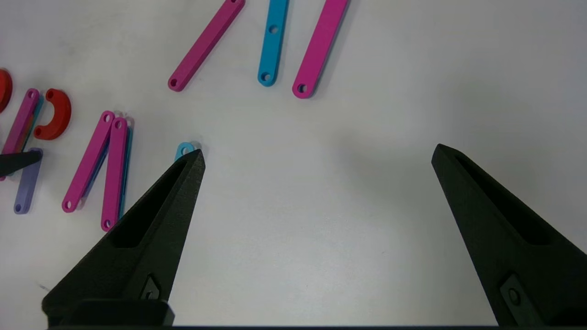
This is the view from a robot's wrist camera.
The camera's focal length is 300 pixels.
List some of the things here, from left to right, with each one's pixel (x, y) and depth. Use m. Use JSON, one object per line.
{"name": "magenta plastic strip", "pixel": [18, 132], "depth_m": 0.391}
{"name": "purple plastic strip", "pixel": [27, 186], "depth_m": 0.378}
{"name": "red curved plastic piece", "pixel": [61, 103], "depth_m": 0.375}
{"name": "magenta plastic strip", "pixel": [99, 140], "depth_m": 0.347}
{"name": "magenta plastic strip", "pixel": [117, 147], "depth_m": 0.337}
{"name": "magenta plastic strip", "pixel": [192, 67], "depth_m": 0.324}
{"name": "blue plastic strip", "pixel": [271, 49], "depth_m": 0.301}
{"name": "magenta plastic strip", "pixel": [332, 13], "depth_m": 0.281}

